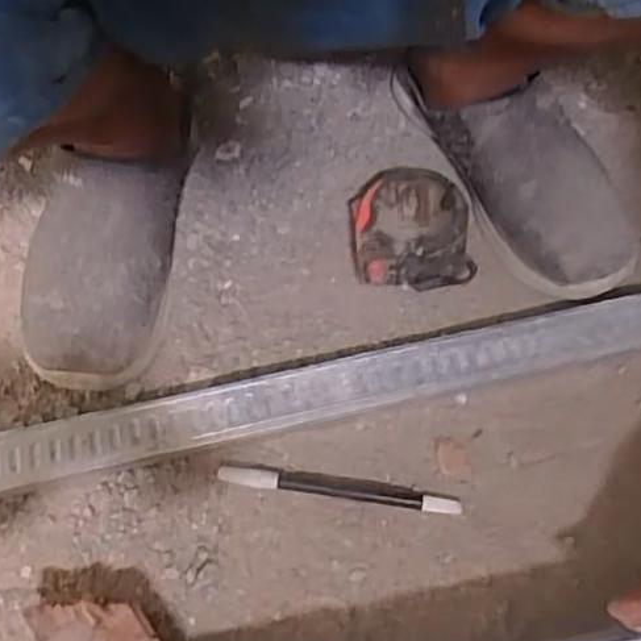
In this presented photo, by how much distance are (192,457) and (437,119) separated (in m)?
0.294

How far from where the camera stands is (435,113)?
55.7 cm

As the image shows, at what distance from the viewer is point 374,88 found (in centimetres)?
64.0

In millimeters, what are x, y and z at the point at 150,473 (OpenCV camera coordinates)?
(-105, 94, 476)

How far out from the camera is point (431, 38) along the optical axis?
36.7 cm

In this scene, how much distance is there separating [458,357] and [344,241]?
12.8 centimetres

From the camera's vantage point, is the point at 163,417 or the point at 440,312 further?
the point at 440,312

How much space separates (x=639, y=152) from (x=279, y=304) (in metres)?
0.309

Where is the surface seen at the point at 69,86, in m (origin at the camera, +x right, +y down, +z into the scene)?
(-0.104, -0.097, 0.314)

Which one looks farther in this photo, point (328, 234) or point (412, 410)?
point (328, 234)

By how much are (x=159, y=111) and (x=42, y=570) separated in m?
0.297

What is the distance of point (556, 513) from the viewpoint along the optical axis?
462 millimetres

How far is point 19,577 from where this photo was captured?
44.9 cm

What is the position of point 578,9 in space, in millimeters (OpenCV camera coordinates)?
(113, -136, 335)

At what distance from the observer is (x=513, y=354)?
491 millimetres

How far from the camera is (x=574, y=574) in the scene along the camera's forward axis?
0.445 meters

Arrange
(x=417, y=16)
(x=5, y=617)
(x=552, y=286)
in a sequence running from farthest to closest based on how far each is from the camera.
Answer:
(x=552, y=286) > (x=5, y=617) > (x=417, y=16)

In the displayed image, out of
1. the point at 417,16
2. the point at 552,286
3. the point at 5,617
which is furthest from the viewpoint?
the point at 552,286

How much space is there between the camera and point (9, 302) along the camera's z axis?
0.534 metres

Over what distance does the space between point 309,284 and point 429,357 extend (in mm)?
103

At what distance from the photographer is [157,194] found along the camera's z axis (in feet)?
1.632

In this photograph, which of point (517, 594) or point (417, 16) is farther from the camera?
point (517, 594)

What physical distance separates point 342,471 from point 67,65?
28.5 cm
